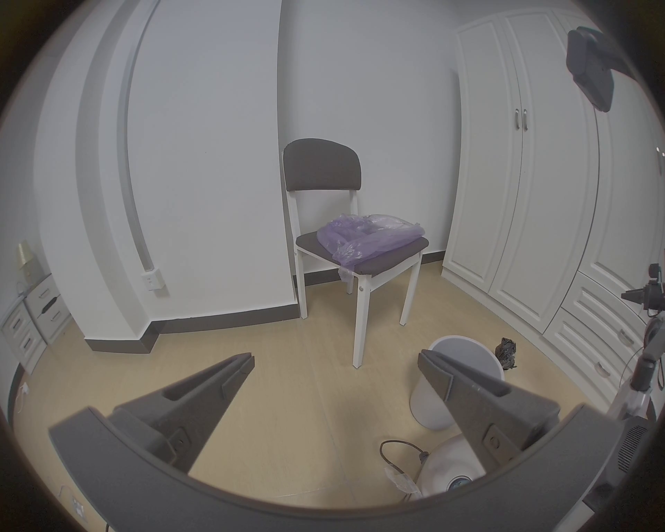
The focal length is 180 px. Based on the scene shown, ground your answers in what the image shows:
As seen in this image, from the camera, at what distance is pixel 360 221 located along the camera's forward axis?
2.134 feet

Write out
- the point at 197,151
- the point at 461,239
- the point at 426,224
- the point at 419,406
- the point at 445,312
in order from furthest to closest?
the point at 426,224 → the point at 461,239 → the point at 445,312 → the point at 197,151 → the point at 419,406

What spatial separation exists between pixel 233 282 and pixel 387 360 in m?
0.721

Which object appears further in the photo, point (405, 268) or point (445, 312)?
point (445, 312)

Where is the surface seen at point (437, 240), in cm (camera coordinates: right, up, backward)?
(88.2, 22.0, -135.2)

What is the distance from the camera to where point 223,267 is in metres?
0.681

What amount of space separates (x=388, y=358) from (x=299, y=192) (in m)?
0.901

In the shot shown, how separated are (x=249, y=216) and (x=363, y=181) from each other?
0.680 metres

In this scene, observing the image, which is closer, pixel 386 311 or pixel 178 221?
pixel 178 221

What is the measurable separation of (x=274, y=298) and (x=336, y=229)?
45.4cm

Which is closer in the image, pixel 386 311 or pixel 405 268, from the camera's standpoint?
pixel 405 268

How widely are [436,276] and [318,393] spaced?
44.65 inches

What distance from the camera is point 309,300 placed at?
1017 mm

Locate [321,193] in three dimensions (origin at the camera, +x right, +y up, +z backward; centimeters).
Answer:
(-5.4, 40.5, -93.8)

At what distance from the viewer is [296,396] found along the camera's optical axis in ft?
1.723

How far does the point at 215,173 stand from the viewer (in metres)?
0.528

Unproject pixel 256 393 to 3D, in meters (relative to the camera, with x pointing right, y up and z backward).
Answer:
(-0.264, -0.446, -0.520)

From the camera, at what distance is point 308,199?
93.3cm

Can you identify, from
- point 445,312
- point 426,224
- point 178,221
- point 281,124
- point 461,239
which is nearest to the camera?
point 178,221

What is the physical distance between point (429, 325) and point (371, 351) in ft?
1.153

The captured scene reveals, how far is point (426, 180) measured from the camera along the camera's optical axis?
108.8 centimetres

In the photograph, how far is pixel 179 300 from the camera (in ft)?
2.210

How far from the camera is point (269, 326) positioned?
0.824 metres
